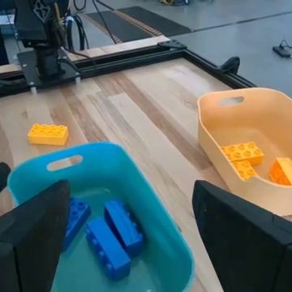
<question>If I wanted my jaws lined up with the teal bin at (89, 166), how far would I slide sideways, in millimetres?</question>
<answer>For the fingers to line up with the teal bin at (89, 166), the hand should shift 37mm to the left.</answer>
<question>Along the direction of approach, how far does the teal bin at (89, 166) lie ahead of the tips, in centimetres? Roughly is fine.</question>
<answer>The approach-axis offset between the TCP and the teal bin at (89, 166) is 23cm.</answer>
